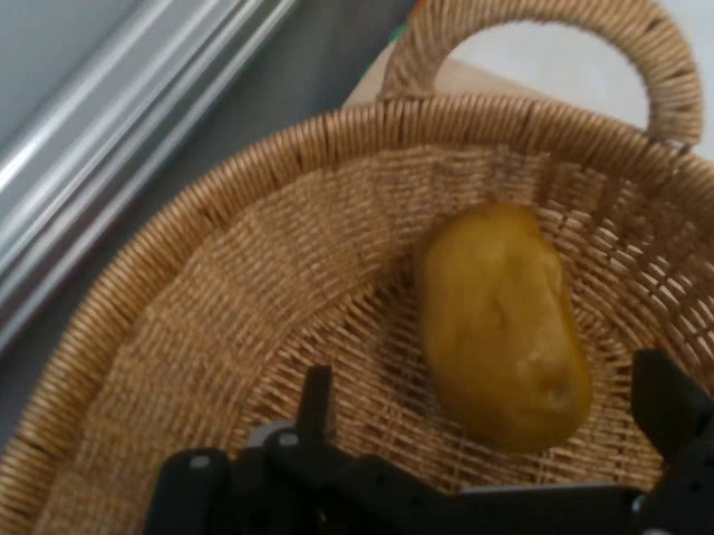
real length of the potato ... 9.2 centimeters
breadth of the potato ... 5.4 centimeters
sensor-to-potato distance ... 23.5 centimeters
